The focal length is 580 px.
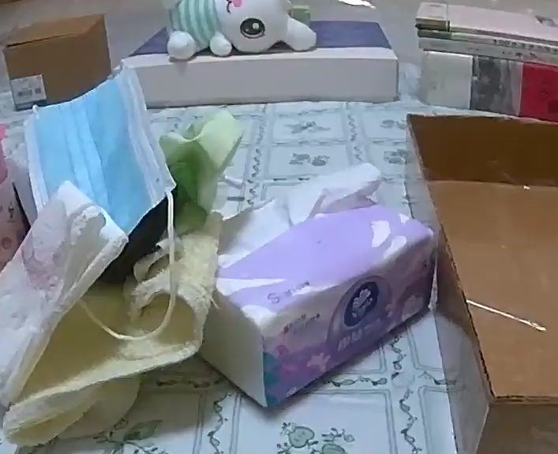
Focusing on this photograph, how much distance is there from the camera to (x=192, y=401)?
0.309 meters

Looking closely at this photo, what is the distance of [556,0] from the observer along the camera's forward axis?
1.449 metres

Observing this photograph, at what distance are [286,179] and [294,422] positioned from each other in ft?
0.952

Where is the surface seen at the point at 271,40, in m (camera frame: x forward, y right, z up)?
(0.718, -0.007, 0.235)

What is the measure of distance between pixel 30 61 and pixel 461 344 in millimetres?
718

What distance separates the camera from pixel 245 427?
0.292 m

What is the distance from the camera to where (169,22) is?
2.398 feet

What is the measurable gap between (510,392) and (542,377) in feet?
0.087

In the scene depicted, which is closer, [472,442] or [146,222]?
[472,442]

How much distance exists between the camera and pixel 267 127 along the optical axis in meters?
0.657

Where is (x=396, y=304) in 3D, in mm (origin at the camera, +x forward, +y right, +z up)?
(337, 68, -44)

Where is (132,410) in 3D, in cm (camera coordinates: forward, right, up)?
(30.5, -8.0, -9.9)

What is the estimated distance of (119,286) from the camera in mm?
310

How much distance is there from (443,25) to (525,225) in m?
0.341

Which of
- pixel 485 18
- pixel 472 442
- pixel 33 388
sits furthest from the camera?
pixel 485 18

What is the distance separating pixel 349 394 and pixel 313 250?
0.080 metres

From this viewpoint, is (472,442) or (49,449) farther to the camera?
(49,449)

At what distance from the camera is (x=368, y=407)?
0.985 feet

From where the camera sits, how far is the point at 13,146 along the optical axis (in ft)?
2.218

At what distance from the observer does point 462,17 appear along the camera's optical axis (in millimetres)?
726

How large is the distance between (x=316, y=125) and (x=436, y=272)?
1.125 ft

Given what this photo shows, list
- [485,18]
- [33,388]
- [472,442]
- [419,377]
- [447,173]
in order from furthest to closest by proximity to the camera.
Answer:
1. [485,18]
2. [447,173]
3. [419,377]
4. [33,388]
5. [472,442]
